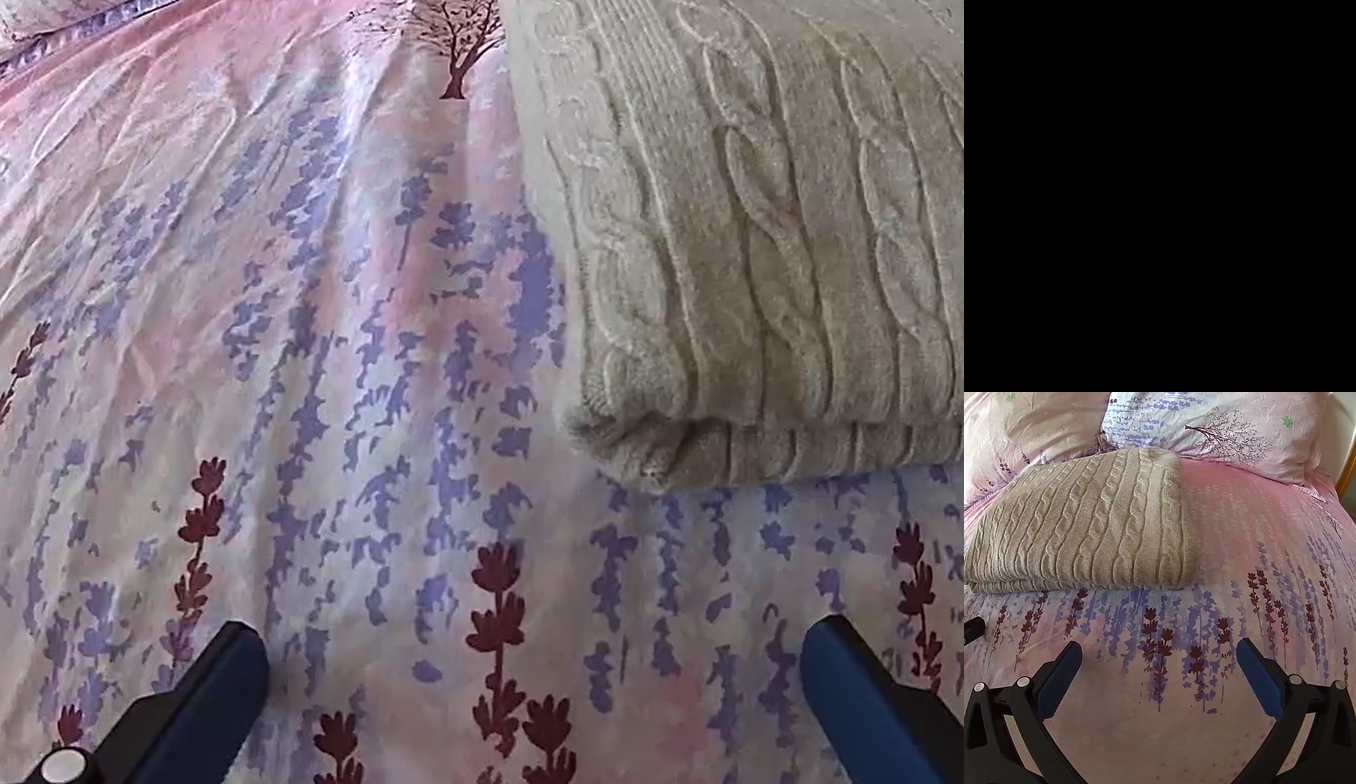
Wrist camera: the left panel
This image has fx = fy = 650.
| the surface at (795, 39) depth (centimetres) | 10.6 |
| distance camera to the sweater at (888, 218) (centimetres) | 9.9 |
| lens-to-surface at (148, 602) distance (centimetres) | 11.8 |
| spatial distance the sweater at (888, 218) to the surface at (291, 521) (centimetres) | 13.0 |
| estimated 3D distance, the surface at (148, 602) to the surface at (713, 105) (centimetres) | 14.7 |
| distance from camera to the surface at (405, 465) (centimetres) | 12.5 |
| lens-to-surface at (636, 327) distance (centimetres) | 9.7 |
